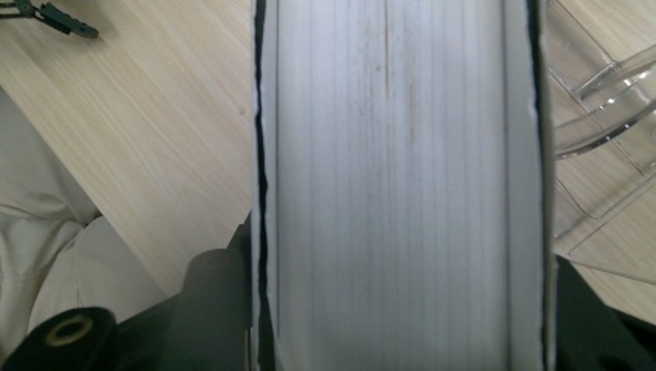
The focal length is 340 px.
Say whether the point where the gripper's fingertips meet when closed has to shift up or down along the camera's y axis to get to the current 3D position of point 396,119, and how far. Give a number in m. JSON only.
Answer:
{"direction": "up", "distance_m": 0.019}

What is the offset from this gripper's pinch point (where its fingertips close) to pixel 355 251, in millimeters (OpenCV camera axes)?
(-4, 6, -49)

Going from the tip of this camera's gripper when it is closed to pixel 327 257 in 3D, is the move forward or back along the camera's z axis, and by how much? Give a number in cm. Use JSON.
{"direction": "back", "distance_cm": 4.9}

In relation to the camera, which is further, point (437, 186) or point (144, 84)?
point (144, 84)

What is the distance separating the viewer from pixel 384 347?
6.3 cm

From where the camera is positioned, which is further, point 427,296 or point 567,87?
point 567,87

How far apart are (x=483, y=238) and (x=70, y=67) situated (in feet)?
1.240

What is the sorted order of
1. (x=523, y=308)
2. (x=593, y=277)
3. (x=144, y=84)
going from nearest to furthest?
(x=523, y=308) < (x=593, y=277) < (x=144, y=84)

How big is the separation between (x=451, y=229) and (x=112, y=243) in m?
0.413

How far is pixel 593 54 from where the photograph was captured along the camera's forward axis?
0.891ft

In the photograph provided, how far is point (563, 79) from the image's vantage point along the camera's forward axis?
273 mm

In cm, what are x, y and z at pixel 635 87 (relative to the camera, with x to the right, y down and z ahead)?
(24.5, -7.8, 26.6)

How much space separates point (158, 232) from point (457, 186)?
28.6 centimetres

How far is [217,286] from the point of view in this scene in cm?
6.8

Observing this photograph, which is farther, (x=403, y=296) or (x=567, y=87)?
(x=567, y=87)

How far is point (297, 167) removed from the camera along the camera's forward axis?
2.51 inches

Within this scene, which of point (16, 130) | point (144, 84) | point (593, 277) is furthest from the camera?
point (16, 130)

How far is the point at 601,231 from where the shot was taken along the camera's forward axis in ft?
0.863

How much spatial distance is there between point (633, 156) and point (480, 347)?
11.84 inches

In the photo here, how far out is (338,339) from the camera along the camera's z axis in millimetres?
64

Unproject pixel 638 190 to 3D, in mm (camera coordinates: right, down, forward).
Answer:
(245, 5, 263)

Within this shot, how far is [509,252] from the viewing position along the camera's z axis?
0.060 m

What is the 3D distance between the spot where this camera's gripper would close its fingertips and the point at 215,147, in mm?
209

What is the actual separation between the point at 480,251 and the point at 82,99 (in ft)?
1.175

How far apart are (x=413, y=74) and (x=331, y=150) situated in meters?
0.020

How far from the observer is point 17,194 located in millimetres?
371

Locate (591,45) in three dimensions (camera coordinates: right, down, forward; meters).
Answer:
(0.215, -0.114, 0.272)
